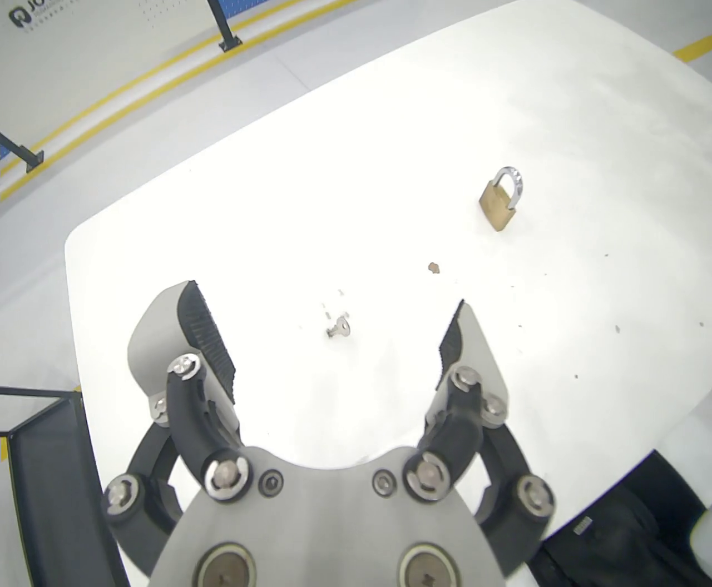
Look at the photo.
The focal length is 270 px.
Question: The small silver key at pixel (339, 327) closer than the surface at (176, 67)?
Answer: yes

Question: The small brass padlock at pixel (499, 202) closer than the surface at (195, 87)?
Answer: yes

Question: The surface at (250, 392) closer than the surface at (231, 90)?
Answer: yes

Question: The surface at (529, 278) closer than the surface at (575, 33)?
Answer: yes

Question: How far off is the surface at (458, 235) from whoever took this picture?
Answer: ~29.0 cm

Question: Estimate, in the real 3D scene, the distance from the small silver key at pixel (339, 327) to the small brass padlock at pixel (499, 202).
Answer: ~20.6 cm

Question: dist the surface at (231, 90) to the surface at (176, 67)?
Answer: ~52.7 cm

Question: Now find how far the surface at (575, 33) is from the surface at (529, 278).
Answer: ~48.4 cm

